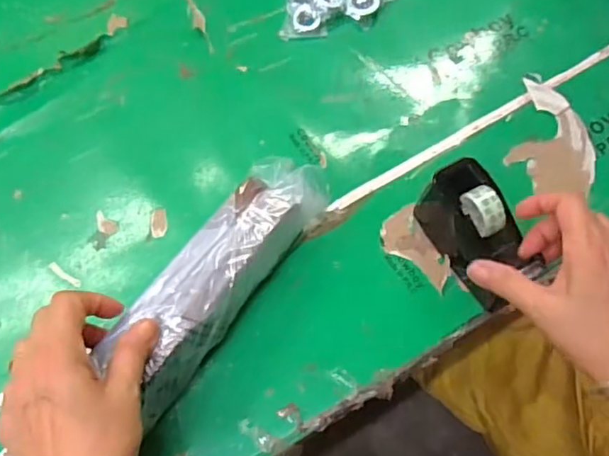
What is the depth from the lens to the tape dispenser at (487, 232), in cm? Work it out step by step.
Opposite edges: (450, 164), (536, 279)
Actual size across the view ≈ 11.7 cm
Size in pixels = √((536 − 450)² + (279 − 164)²) = 144 px
Focal length ≈ 570 px
Distance from the camera = focal length × actual size ÷ size in pixels = 570 × 11.7 ÷ 144 = 46.3 cm
